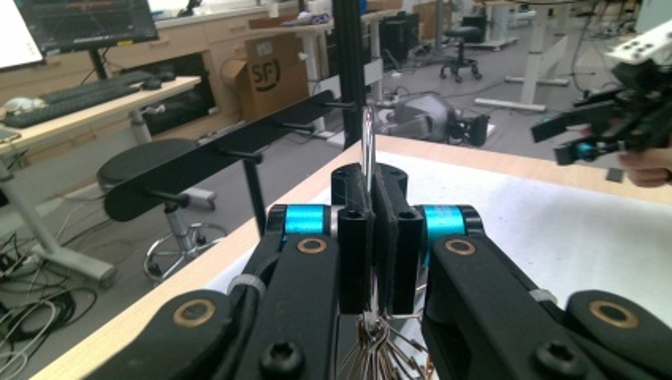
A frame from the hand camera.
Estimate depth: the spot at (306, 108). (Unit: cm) ~33.8 centimetres
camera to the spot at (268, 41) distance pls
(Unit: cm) ~246.2 centimetres
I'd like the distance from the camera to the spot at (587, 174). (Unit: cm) ~53.8 centimetres
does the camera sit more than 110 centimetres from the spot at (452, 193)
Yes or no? No
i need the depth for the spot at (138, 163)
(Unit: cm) ~105.3 centimetres
